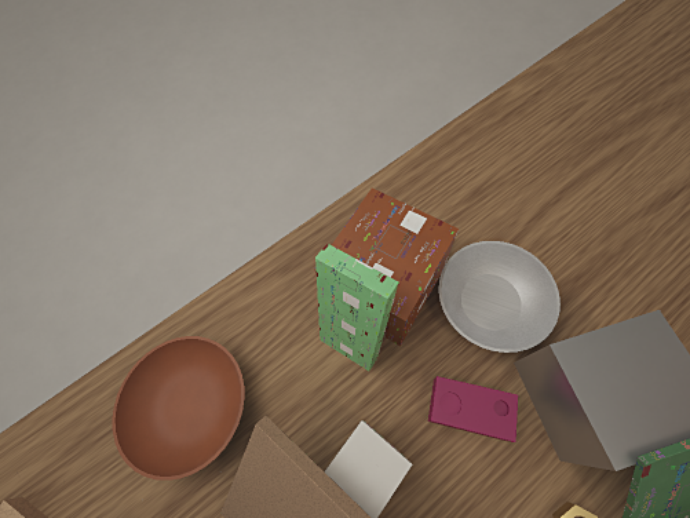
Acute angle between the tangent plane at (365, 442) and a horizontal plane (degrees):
0
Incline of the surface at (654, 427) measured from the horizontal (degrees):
0
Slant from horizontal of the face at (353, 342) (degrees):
77
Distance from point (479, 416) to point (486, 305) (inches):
5
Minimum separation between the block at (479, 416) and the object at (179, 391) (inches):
7
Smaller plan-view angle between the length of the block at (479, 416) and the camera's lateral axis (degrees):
14
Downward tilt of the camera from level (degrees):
65
